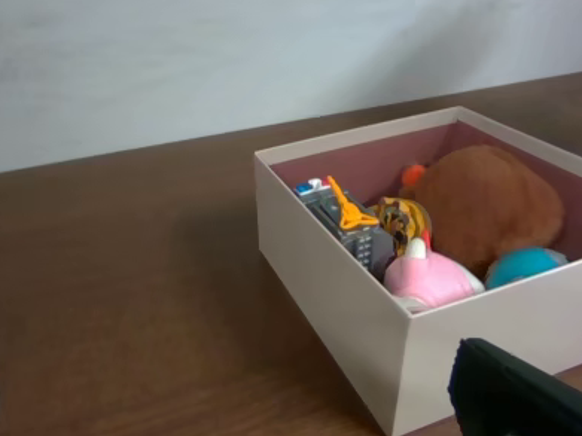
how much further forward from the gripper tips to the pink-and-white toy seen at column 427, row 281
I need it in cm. 17.0 centimeters more.
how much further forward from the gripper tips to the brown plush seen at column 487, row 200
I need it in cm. 21.7 centimeters more.
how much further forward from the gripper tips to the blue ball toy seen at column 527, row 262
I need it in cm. 17.1 centimeters more.
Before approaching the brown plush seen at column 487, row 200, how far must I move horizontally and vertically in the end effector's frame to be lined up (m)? Aligning the claw with the brown plush seen at column 487, row 200 in the gripper frame takes 0.174 meters right and 0.071 meters down.
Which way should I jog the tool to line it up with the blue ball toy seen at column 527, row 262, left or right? My answer: right.
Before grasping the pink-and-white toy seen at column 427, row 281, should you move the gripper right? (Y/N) Y
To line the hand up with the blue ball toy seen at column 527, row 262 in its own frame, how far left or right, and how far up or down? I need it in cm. To line the gripper up with the blue ball toy seen at column 527, row 262 in its own frame, it should move 18.2 centimeters right and 9.1 centimeters down.
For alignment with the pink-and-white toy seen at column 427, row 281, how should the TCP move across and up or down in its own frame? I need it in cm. Move the gripper 12.3 centimeters right and 10.3 centimeters down.
